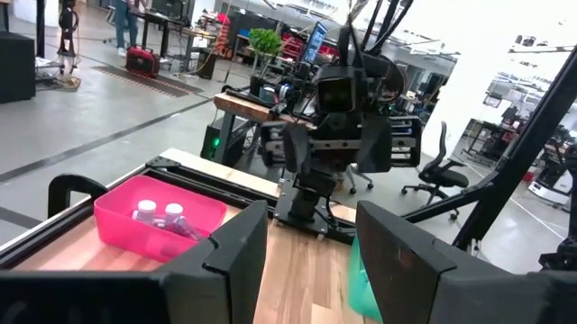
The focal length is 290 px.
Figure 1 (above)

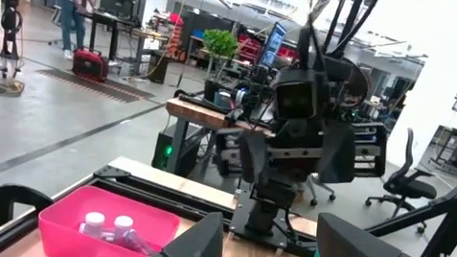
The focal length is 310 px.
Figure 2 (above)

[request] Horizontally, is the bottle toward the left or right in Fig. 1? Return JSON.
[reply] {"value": "left"}
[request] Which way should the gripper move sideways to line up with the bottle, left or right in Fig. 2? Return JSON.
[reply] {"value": "left"}
